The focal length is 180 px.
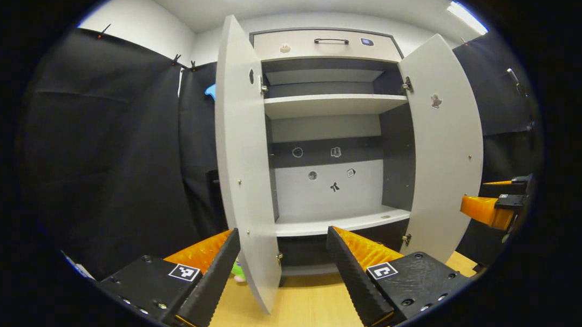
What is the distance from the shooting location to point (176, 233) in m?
0.71

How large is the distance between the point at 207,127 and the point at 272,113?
50.1 centimetres

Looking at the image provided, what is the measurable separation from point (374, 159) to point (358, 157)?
0.08 m

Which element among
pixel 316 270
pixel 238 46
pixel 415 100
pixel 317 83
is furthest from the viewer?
pixel 317 83

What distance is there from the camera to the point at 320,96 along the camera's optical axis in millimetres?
441

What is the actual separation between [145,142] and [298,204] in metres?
0.80

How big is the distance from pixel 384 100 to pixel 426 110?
14.1cm

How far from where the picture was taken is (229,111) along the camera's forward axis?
216 mm

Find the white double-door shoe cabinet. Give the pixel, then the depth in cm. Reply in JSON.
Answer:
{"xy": [329, 106], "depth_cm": 52.3}

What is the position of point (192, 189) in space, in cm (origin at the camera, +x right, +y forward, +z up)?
(-56.8, 87.6, -17.8)

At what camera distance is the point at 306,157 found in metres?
0.73

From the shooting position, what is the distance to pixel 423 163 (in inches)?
15.55

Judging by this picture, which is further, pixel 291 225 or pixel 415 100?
pixel 291 225

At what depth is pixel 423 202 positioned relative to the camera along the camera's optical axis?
393 millimetres

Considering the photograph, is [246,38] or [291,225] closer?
[246,38]

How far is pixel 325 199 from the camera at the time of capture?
0.75 metres

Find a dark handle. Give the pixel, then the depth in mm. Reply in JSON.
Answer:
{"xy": [331, 41], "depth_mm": 392}

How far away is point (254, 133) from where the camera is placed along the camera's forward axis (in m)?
0.34

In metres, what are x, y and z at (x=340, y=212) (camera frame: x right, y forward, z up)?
(0.225, 0.727, -0.253)
